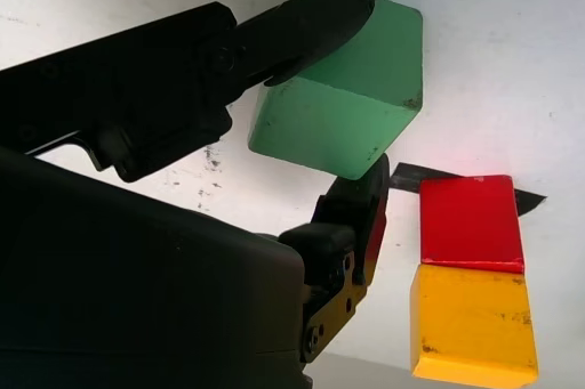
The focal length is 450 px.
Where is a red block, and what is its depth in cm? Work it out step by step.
Location: (470, 227)
Opposite edges: (470, 177), (473, 269)
Size in the image = √((473 - 470)² + (269 - 177)²) = 92 px
Real size ≈ 4.9 cm
Distance from the camera = focal length · real size / size in the image = 450 · 4.9 / 92 = 24.0 cm
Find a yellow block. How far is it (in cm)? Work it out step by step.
Location: (470, 315)
Opposite edges: (469, 384), (480, 270)
Size in the image = √((480 - 469)² + (384 - 270)²) = 115 px
Real size ≈ 5.4 cm
Distance from the camera = focal length · real size / size in the image = 450 · 5.4 / 115 = 21.1 cm
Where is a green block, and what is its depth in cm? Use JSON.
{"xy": [336, 116], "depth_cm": 13.8}
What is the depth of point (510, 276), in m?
0.214
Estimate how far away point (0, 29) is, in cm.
21.6
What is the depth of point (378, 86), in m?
0.136
